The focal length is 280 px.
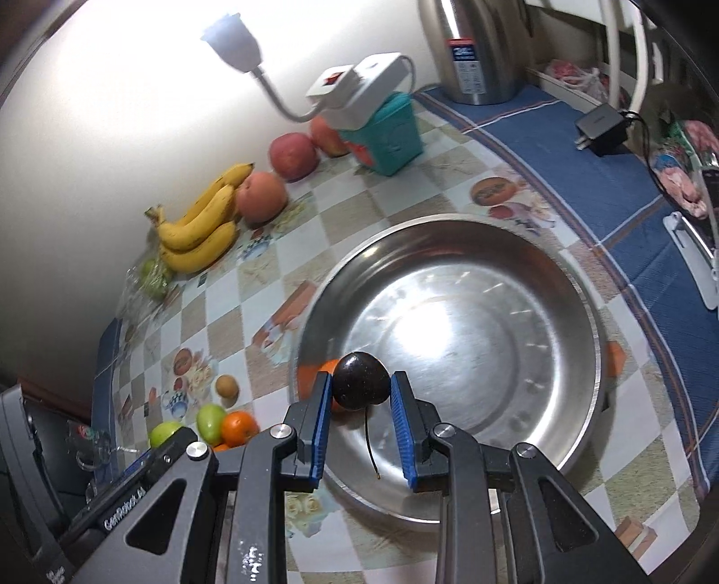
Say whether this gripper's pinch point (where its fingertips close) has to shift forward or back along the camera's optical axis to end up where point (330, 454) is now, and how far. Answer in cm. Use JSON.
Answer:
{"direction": "forward", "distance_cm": 5.5}

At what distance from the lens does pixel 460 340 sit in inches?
8.02

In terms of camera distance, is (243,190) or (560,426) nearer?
(560,426)

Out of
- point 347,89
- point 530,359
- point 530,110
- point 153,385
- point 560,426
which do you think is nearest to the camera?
point 560,426

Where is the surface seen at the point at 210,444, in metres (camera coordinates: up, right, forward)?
(-0.132, -0.144, 0.219)

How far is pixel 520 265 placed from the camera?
0.624 ft

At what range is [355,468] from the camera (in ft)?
0.594

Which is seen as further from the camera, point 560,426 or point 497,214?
point 497,214

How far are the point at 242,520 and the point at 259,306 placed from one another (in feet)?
0.932

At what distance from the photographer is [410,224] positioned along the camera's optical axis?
0.735ft

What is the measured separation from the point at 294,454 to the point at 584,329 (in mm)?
190

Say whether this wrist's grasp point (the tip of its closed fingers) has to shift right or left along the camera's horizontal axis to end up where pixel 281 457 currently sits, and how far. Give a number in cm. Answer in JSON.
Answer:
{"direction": "left", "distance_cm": 2.3}

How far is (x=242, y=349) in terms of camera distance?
0.959 feet

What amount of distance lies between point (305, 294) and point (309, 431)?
0.709 ft

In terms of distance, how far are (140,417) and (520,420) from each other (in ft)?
1.768

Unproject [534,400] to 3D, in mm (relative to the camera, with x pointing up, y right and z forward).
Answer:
(-66, 127, 162)

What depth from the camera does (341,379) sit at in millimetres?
124

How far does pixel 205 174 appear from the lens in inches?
15.77

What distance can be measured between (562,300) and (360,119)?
0.790 ft

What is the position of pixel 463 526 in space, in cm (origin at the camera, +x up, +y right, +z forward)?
(-4.5, 2.2, 4.1)

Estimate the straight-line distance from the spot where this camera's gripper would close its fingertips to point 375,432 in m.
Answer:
0.095

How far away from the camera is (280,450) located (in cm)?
7.0

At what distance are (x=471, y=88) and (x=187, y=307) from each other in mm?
555

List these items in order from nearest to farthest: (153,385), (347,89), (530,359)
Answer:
(530,359)
(347,89)
(153,385)

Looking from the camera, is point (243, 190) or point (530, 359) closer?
point (530, 359)

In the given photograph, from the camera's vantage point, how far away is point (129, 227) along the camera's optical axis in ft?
1.367

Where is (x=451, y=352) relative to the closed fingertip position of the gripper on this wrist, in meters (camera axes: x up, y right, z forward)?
(0.003, 0.071, 0.074)
